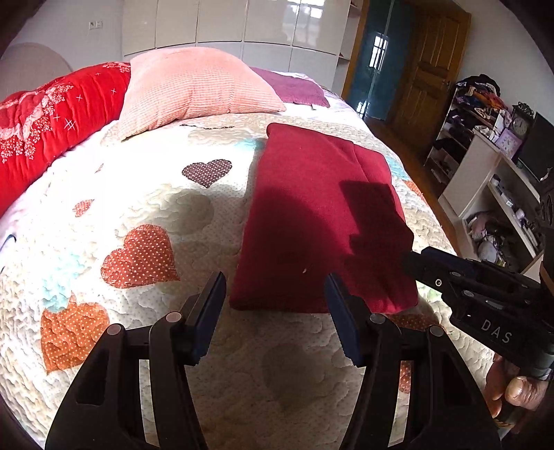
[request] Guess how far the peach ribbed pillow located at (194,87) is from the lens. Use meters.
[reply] 0.369
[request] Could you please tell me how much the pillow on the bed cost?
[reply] Sorry, the photo can't show that.
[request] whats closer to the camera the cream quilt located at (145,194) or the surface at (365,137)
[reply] cream quilt located at (145,194)
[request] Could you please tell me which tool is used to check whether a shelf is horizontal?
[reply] A spirit level.
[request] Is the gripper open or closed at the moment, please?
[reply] It is open.
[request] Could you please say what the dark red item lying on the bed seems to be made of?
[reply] It seems to be made of soft fabric.
